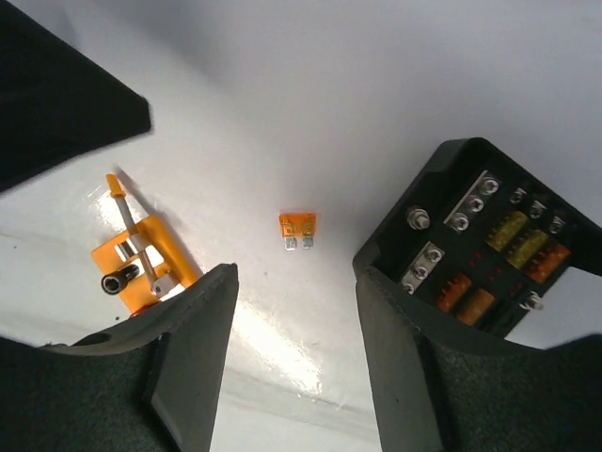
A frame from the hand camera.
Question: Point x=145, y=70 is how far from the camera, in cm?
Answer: 18 centimeters

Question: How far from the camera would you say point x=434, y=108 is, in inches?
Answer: 7 inches

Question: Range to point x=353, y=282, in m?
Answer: 0.20 meters

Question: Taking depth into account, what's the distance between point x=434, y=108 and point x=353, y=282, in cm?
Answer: 10 centimeters

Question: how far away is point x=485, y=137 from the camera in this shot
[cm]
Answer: 19 centimeters

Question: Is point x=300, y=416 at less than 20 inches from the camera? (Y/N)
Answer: Y

